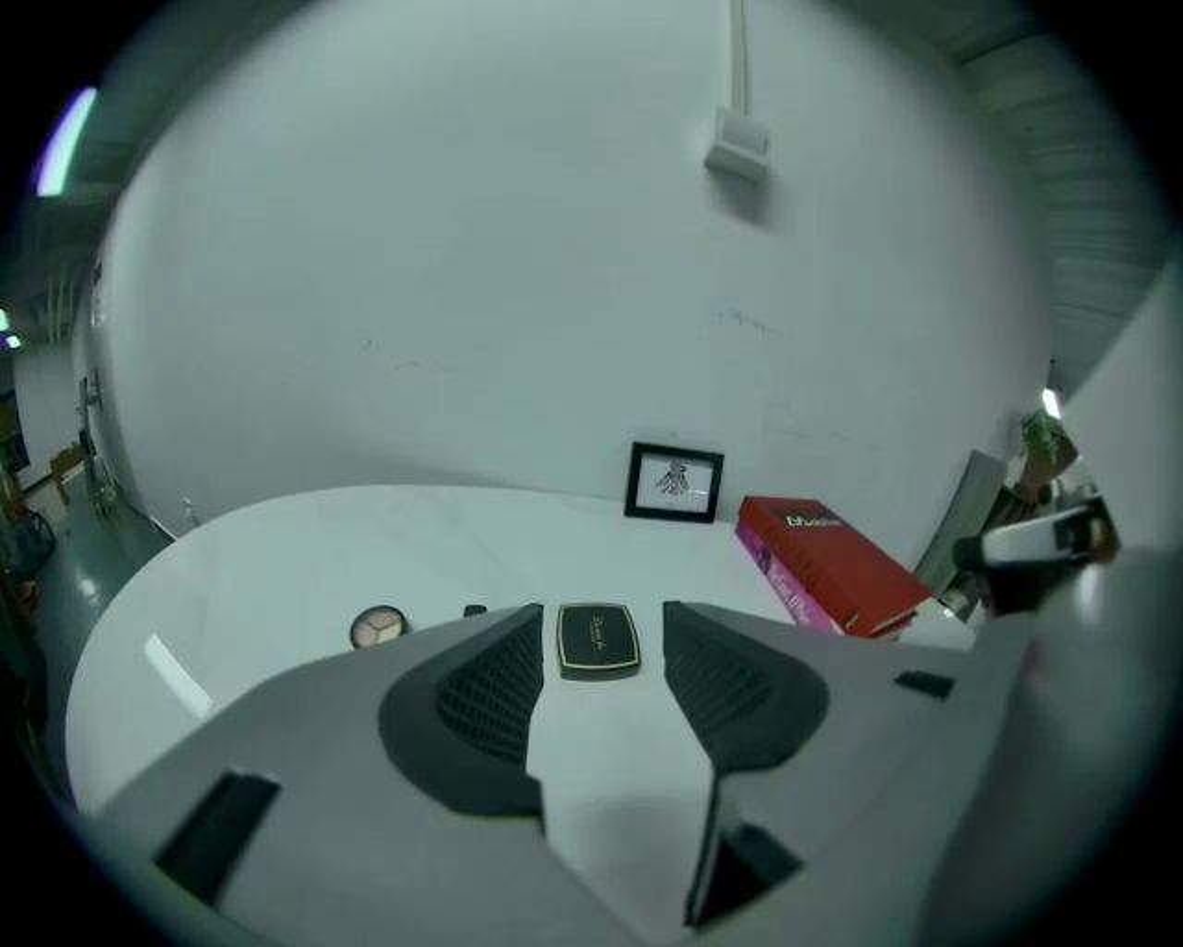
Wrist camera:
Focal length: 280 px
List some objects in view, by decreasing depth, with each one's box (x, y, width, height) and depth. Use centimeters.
1. pink book: [736, 523, 105, 111], 25.7 cm
2. small black object: [558, 603, 83, 78], 20.4 cm

